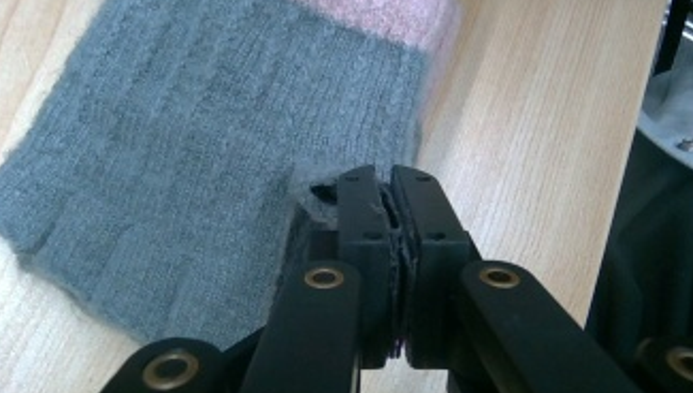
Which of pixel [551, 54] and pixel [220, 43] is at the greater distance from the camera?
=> Pixel [551, 54].
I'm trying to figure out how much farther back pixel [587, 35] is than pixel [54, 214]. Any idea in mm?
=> 63 mm.
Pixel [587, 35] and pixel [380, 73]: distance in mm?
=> 107 mm.
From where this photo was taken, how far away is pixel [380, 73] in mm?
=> 165 mm.
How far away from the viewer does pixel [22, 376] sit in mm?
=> 140 mm.
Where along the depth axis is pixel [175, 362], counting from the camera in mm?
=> 62 mm.
